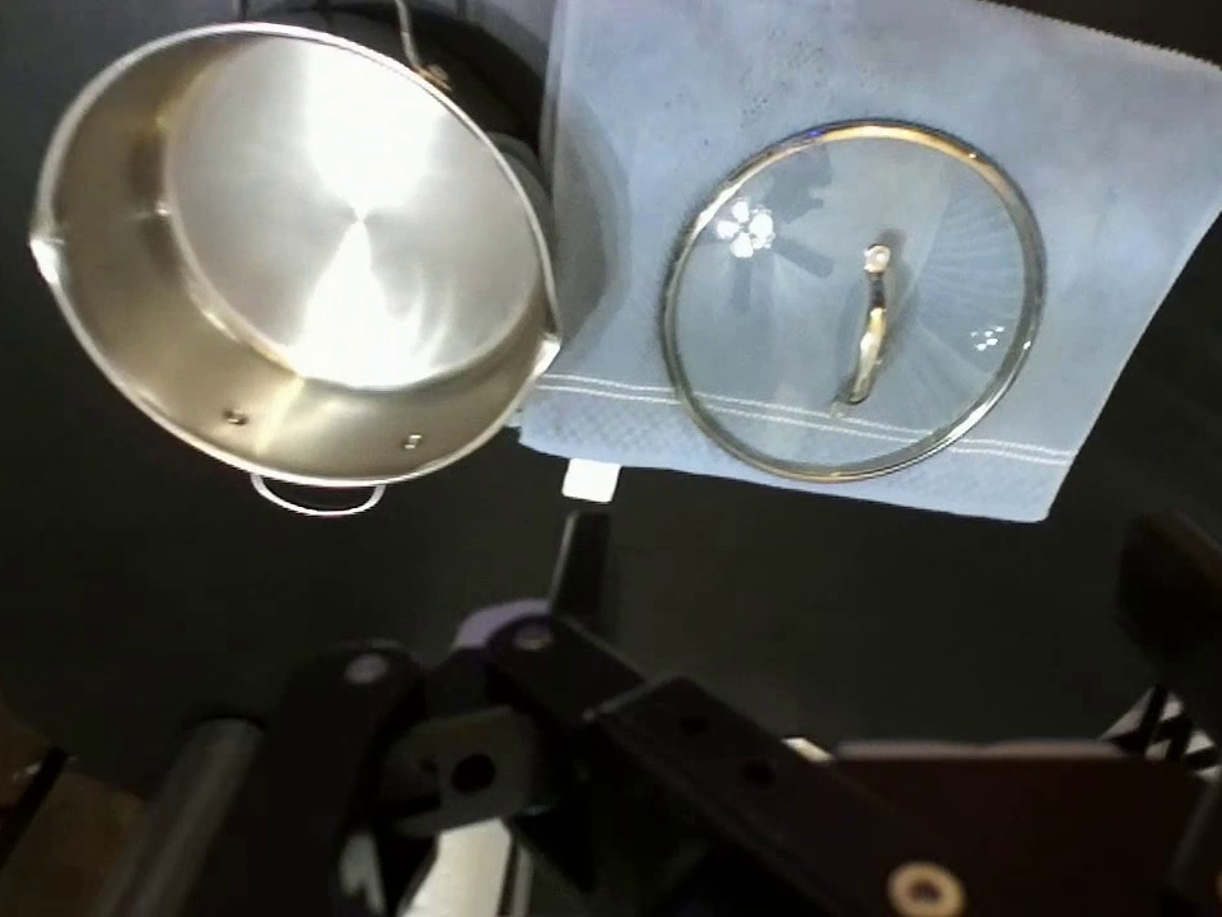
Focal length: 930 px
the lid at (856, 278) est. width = 25.3 centimetres
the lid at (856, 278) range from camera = 61.1 centimetres
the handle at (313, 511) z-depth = 67.8 centimetres
